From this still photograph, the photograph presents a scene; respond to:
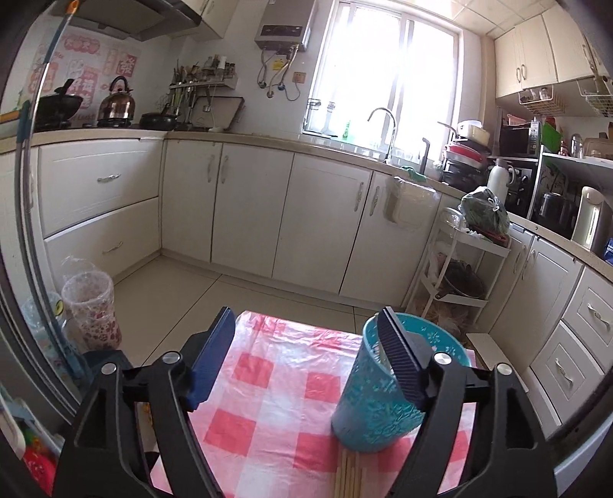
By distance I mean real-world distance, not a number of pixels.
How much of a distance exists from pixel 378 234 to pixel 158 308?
1.108m

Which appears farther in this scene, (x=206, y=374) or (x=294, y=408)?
(x=294, y=408)

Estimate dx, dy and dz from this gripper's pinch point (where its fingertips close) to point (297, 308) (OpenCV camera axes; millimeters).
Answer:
(-40, 271, 1062)

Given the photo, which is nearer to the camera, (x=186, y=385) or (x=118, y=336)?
(x=186, y=385)

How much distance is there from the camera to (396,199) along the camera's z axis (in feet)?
3.108

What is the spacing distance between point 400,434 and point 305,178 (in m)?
1.027

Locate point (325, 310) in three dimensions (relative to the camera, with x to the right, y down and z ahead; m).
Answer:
(0.111, 0.328, 1.226)

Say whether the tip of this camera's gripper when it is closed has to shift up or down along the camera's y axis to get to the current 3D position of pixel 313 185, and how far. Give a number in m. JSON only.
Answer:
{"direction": "up", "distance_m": 0.325}

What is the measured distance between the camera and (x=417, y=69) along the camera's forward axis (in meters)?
1.255

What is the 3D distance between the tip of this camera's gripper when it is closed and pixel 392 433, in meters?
0.191

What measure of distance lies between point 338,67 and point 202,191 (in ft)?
4.275

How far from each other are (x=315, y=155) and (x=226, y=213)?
0.531 metres

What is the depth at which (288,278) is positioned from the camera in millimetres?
1252

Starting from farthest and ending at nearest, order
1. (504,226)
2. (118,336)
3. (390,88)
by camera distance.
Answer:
(390,88) → (504,226) → (118,336)

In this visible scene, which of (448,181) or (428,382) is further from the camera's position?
(448,181)

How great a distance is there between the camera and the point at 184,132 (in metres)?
1.021

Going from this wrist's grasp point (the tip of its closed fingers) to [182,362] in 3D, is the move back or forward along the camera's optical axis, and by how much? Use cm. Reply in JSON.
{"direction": "back", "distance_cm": 6.2}

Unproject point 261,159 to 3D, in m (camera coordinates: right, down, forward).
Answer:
(-0.203, -0.419, 1.045)

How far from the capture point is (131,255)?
1.015 metres

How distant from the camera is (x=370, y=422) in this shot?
18.9 centimetres

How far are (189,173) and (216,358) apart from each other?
48.96 inches

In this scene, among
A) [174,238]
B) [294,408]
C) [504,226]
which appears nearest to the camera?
[294,408]

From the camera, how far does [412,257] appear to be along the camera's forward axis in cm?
112.1

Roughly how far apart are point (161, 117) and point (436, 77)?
1956 mm

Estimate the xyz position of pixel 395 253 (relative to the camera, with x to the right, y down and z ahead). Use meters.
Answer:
(0.453, 0.025, 1.128)

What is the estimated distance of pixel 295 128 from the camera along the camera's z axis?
57.55 inches

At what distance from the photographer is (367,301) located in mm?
1246
